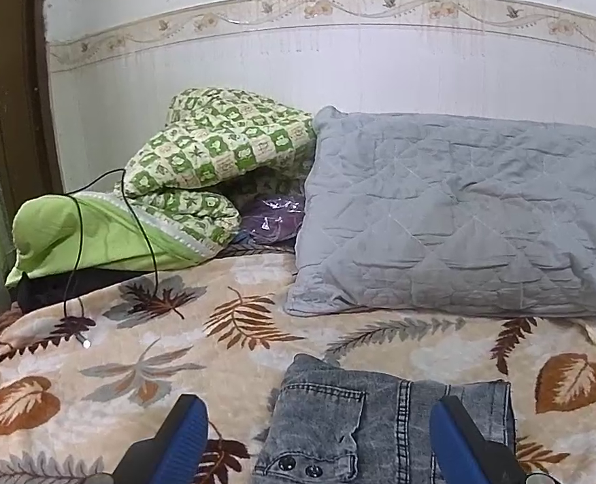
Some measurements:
| the pants near (379, 474) depth | 0.299 m |
| depth separation the grey pillow near (471, 217) to the green patterned quilt near (212, 163) | 0.145 m |
| larger camera distance the spot at (414, 304) or the bed near (49, 463) | The spot at (414, 304) |
| nearer of the spot at (506, 413) and the spot at (88, 332) | The spot at (506, 413) |
| the spot at (194, 203) z-depth | 0.753 m |
| d_depth(the spot at (102, 98), the spot at (323, 338)) | 0.557 m |
